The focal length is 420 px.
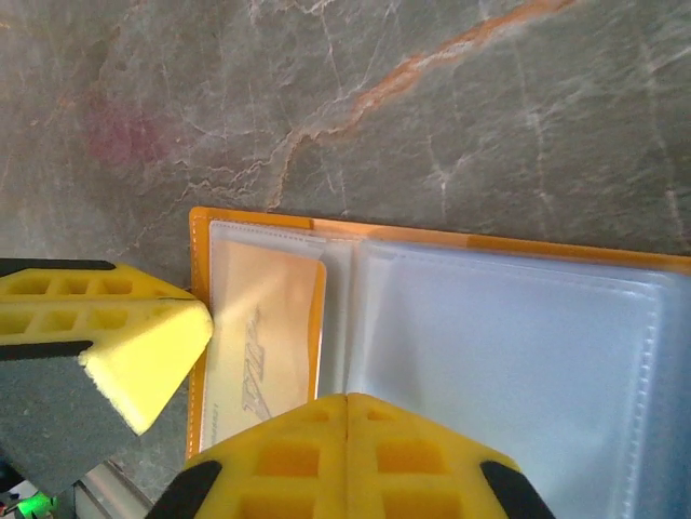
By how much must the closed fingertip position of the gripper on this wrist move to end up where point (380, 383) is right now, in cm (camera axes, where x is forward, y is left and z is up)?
(1.0, -0.7, 0.4)

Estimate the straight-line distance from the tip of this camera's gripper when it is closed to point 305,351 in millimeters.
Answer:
29

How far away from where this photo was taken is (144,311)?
0.127m

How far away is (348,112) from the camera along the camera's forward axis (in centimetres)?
10.6

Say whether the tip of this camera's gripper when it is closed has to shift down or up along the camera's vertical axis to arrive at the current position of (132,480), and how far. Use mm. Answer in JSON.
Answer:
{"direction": "down", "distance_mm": 78}

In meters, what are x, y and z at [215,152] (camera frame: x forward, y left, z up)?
(0.140, 0.045, 0.034)

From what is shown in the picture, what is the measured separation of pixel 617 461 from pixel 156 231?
0.539 ft

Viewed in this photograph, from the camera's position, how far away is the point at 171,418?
0.586ft

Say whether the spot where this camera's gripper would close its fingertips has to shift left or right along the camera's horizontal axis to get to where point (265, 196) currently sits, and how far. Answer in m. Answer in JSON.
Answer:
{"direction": "left", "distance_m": 0.026}

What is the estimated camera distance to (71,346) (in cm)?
11.0

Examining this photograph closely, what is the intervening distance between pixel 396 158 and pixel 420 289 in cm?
3.1

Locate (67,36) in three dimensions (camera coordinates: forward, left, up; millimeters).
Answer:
(202, 136, 106)

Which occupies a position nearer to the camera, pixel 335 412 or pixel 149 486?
pixel 335 412

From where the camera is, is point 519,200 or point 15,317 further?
point 15,317

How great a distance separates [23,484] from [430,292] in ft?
0.450

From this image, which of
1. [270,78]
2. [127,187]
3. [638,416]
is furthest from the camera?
[127,187]

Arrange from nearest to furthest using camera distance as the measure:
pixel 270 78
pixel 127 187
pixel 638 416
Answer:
pixel 638 416 → pixel 270 78 → pixel 127 187

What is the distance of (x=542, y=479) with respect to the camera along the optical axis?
0.081 m

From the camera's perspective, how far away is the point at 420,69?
3.65 inches

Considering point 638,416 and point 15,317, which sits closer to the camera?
point 638,416

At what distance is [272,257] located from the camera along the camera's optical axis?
0.407 feet

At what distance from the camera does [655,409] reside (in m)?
0.069

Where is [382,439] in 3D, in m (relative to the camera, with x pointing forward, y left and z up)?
(0.071, -0.006, -0.031)

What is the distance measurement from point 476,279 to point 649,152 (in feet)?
0.120

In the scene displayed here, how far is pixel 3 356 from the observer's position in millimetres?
104

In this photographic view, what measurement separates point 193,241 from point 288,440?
98 millimetres
